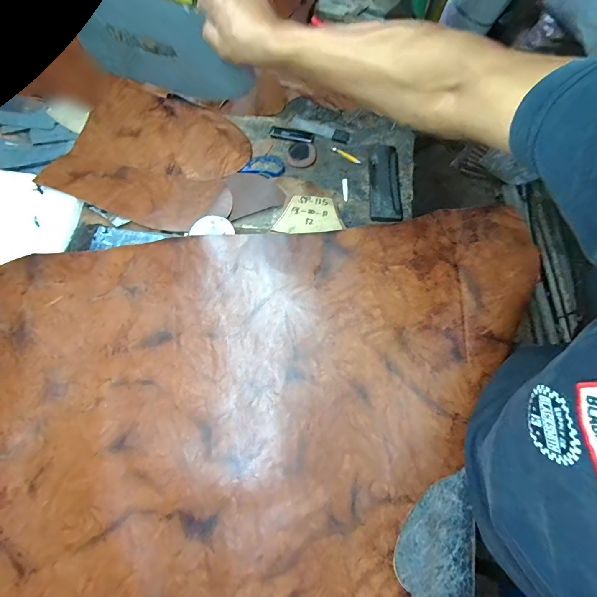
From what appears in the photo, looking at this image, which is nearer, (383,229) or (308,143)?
(383,229)

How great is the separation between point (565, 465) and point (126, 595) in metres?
0.521

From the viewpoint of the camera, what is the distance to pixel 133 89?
60.8 cm

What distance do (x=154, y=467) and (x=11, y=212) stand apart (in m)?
0.464

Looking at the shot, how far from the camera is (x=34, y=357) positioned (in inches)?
18.67

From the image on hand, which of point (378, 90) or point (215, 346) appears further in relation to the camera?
point (215, 346)

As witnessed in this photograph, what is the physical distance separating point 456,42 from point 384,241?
27.0cm

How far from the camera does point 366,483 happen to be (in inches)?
17.22

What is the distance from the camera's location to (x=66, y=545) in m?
0.424

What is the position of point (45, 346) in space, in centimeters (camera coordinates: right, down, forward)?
(-37.8, 7.2, 48.0)

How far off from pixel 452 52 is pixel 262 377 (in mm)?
428

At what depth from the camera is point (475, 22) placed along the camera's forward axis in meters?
1.473

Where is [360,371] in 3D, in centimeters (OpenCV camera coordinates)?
(9.2, 10.8, 47.6)

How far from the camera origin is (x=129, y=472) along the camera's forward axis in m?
0.443

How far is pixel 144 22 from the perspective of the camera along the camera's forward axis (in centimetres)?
46.1

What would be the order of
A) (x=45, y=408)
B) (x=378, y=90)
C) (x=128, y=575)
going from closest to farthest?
(x=378, y=90)
(x=128, y=575)
(x=45, y=408)

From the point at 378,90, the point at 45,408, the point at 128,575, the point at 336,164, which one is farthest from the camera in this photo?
the point at 336,164

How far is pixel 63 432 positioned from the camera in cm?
45.6

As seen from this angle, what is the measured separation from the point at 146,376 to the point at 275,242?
282mm

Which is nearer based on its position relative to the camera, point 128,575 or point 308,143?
point 128,575

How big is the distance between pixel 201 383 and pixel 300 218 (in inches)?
12.37

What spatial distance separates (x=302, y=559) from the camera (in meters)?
0.421

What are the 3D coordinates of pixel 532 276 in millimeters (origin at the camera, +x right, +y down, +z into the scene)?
(336, -31, 461)
